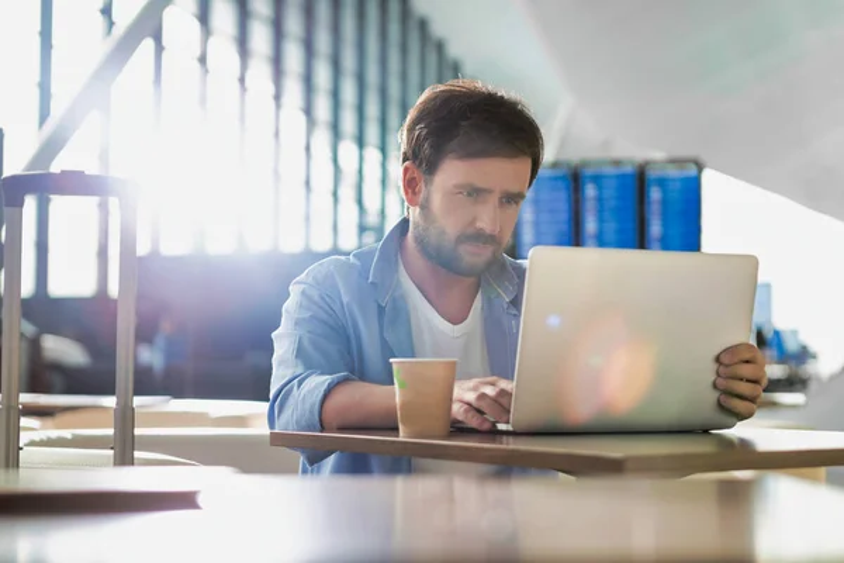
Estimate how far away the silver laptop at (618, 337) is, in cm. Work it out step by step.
Edge pixels: (518, 337), (751, 337)
Actual size ≈ 29.3 cm
Size in pixels = 751 − 518 = 233 px
Focal length ≈ 1150 px
Distance from the camera = focal length × actual size / size in pixels = 1150 × 29.3 / 233 = 144.6 cm
